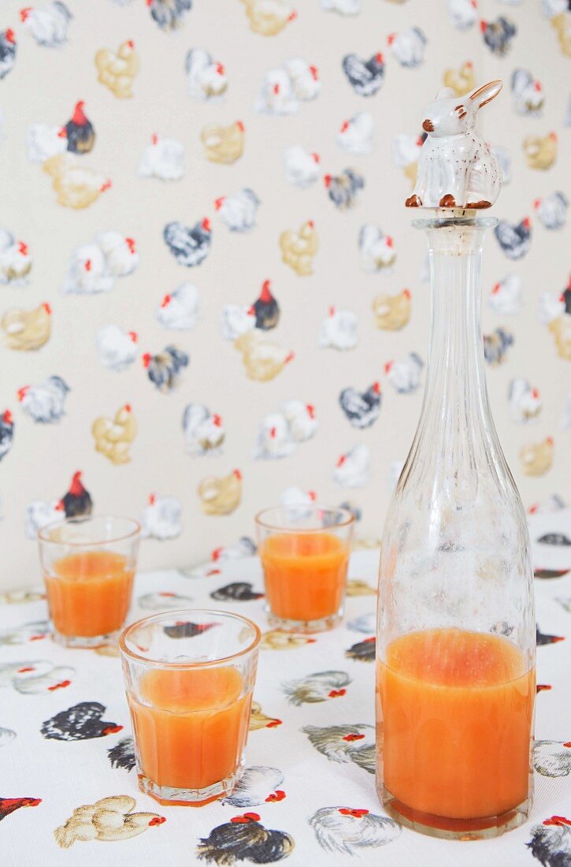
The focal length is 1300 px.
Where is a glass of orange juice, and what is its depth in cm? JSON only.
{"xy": [189, 701], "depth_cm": 64.3}
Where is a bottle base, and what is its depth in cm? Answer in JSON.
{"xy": [455, 824], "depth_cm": 59.6}
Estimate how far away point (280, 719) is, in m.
0.72
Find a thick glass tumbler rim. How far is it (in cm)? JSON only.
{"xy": [190, 661], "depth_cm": 69.0}
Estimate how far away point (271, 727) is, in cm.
70.7
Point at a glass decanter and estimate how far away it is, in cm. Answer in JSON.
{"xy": [455, 586], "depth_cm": 61.3}
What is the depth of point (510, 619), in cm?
60.9
